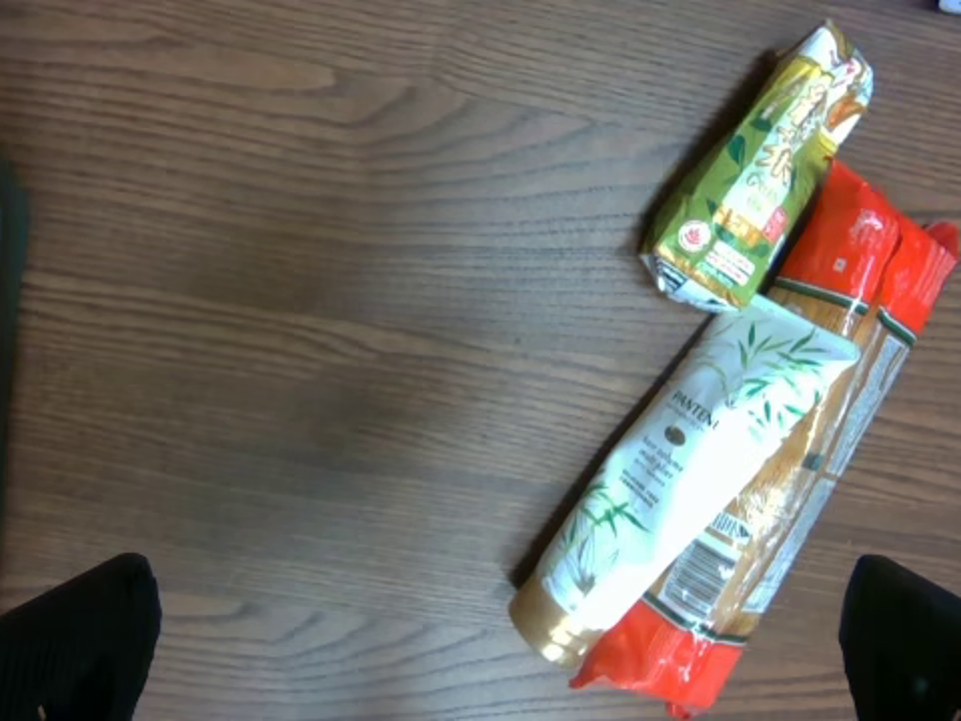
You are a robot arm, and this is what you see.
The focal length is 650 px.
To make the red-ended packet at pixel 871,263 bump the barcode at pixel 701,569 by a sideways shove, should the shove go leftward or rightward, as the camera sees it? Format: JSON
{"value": "leftward"}
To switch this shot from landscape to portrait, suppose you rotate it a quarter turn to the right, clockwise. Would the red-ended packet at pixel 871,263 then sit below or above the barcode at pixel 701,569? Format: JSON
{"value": "below"}
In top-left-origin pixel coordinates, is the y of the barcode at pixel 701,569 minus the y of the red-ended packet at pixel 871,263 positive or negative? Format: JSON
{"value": "positive"}
